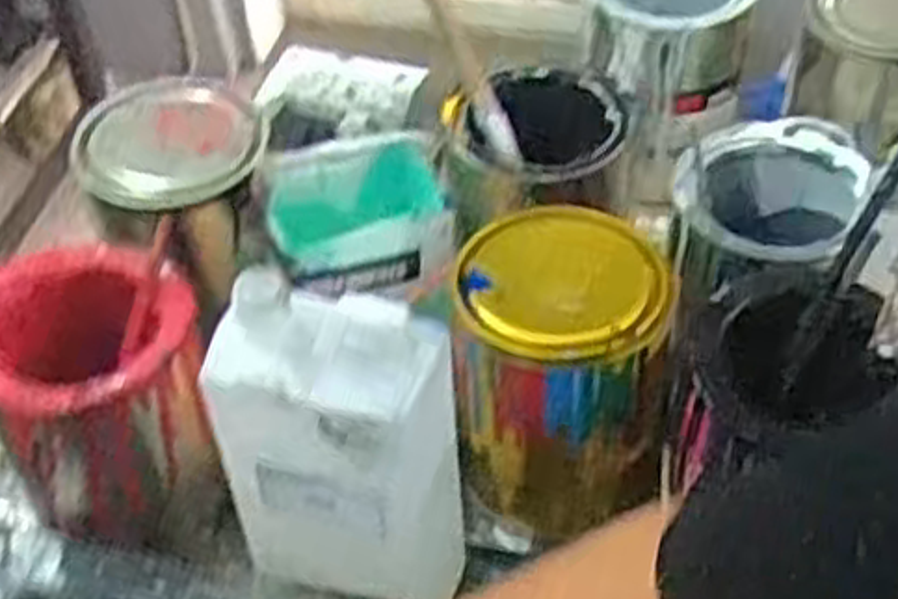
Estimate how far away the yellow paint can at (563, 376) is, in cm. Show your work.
Opposite edges: (567, 206), (553, 545)
True span: about 17.8 cm
Span in the image = sqrt((567 - 553)^2 + (545 - 206)^2) = 339 px
Focal length: about 1270 px
Depth = focal length * true span / span in the image = 1270 * 17.8 / 339 = 66.7 cm
